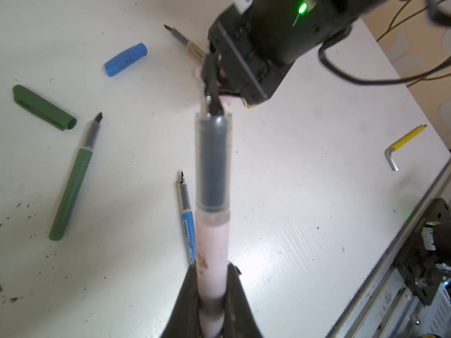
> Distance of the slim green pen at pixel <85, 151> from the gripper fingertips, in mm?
Distance is 166 mm.
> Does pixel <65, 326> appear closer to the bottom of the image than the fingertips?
Yes.
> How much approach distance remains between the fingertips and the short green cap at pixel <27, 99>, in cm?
About 13.0 cm.
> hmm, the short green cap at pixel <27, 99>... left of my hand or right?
Left for the short green cap at pixel <27, 99>.
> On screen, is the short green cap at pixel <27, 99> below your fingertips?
No.
